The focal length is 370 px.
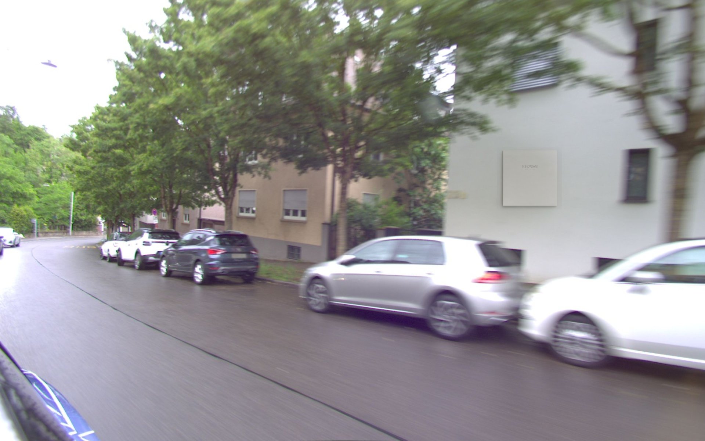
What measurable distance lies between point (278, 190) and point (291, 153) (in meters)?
7.34

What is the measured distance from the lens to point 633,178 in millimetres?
8889

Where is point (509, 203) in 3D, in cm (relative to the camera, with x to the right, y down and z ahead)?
(465, -43, 1053)

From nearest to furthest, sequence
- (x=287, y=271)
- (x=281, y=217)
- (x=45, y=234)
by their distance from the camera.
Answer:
(x=287, y=271) < (x=281, y=217) < (x=45, y=234)

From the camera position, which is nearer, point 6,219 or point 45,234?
point 6,219

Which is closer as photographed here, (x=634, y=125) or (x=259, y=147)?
(x=634, y=125)

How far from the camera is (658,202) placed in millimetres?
8391

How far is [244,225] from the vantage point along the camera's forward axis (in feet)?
69.4

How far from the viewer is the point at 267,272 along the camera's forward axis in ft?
40.8

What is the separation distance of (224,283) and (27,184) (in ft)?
285

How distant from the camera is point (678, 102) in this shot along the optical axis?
5.79 meters

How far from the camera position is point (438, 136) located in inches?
340

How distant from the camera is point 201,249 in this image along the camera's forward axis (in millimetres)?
10304

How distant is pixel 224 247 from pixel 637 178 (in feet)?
34.9

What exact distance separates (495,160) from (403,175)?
25.4 ft

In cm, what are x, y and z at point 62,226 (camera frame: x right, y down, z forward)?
(-5862, 144, 7560)

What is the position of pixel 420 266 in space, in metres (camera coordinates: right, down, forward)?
(1.10, 0.69, 5.47)

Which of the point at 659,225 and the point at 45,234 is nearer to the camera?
the point at 659,225

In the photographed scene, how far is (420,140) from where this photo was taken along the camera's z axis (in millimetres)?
8667

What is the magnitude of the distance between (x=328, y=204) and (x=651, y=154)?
11.2 m

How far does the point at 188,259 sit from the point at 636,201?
461 inches

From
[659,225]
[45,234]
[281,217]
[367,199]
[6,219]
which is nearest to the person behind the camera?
[659,225]

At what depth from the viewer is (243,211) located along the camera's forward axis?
2330cm
